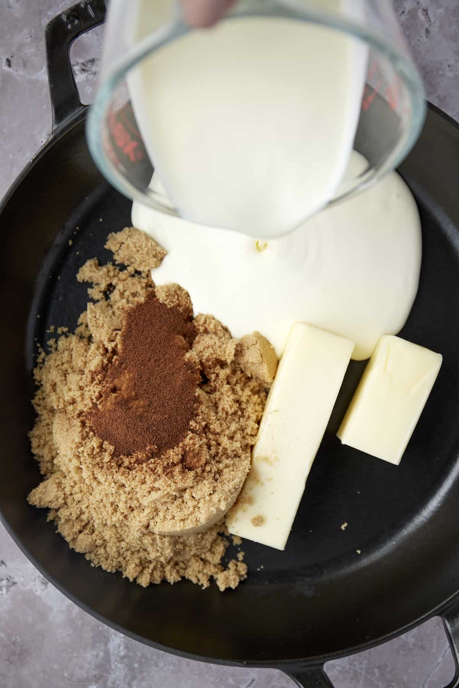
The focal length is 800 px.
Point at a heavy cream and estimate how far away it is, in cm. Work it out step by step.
Pixel: (303, 268)
Endpoints: (153, 274), (419, 263)
Size in pixels = sqrt((419 - 153)^2 + (274 - 263)^2) = 266 px
Actual size ≈ 14.3 cm
Depth = focal length * actual size / size in pixels = 800 * 14.3 / 266 = 43.0 cm
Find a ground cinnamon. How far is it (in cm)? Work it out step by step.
Pixel: (148, 382)
Endpoints: (129, 455), (166, 305)
Size in pixels = sqrt((166 - 129)^2 + (455 - 305)^2) = 154 px
Actual size ≈ 8.0 cm
Depth = focal length * actual size / size in pixels = 800 * 8.0 / 154 = 41.6 cm
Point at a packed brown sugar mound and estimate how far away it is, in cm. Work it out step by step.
Pixel: (147, 426)
Endpoints: (135, 230), (155, 580)
Size in pixels = sqrt((155 - 135)^2 + (580 - 230)^2) = 351 px
Actual size ≈ 18.5 cm
Depth = focal length * actual size / size in pixels = 800 * 18.5 / 351 = 42.2 cm
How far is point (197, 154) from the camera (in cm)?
33.5
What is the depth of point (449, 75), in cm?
46.2
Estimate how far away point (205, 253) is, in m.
0.43
